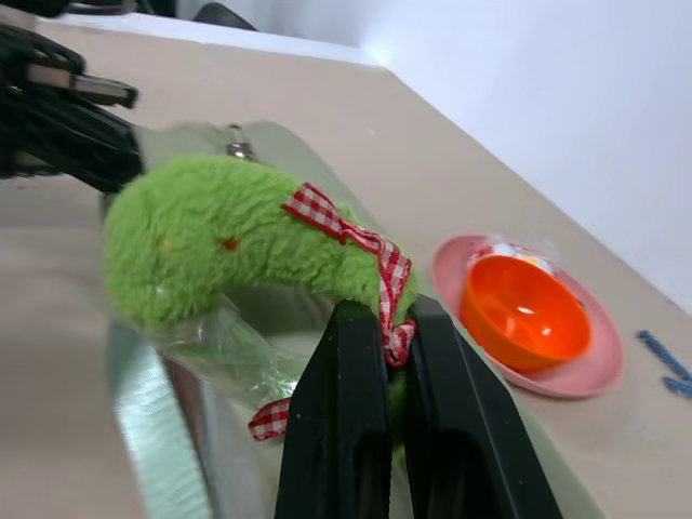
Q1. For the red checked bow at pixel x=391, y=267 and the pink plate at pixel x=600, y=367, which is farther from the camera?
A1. The pink plate.

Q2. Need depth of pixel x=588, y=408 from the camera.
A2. 36.1 cm.

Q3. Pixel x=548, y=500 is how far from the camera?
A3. 5.4 cm.

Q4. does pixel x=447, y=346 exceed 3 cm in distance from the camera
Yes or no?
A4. Yes.

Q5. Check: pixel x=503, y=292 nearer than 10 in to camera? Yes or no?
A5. No.

